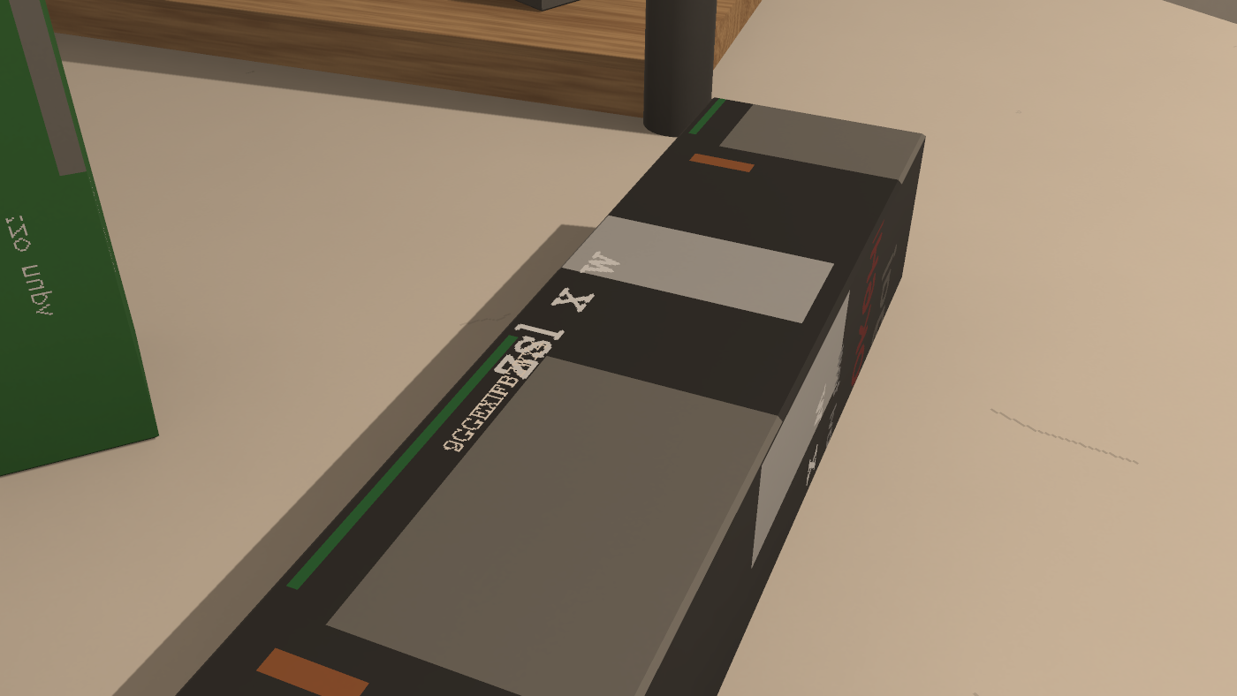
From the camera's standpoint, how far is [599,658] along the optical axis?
0.137 meters

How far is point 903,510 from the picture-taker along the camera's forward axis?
211 millimetres

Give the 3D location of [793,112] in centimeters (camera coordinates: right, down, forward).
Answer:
(3.8, -5.1, 26.1)

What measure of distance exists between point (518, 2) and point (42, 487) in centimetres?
23.0

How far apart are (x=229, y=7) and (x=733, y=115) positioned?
0.654 feet

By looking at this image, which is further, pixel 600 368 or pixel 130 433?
pixel 130 433

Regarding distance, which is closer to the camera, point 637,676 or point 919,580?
point 637,676

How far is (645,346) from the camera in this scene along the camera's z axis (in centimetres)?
18.8

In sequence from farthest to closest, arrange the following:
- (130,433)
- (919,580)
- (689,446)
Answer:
(130,433) > (919,580) > (689,446)

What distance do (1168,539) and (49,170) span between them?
0.196 m

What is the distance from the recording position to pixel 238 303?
0.264 metres

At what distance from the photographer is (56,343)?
0.678ft

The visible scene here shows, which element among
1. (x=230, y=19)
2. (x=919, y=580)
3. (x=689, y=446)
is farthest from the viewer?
(x=230, y=19)

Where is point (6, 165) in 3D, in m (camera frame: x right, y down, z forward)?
(-0.096, -0.029, 0.188)

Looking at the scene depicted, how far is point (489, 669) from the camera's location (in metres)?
0.136

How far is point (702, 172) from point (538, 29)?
0.487 ft

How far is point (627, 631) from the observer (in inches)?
5.53

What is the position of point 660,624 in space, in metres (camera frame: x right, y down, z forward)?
(0.005, 0.033, 0.141)

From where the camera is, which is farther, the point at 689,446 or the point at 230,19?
the point at 230,19

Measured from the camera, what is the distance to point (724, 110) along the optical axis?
26.2cm

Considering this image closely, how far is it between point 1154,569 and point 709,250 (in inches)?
3.64

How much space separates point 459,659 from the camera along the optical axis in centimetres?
13.7

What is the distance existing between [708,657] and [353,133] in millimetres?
219
